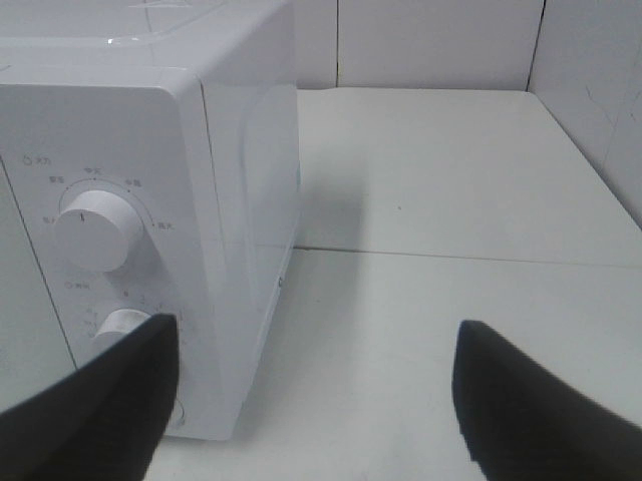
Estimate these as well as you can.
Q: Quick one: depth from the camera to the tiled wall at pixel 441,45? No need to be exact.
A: 92 centimetres
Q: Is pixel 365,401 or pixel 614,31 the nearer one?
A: Pixel 365,401
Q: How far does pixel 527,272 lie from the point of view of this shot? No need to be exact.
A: 49 centimetres
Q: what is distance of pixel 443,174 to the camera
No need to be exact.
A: 67 centimetres
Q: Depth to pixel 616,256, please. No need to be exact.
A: 51 centimetres
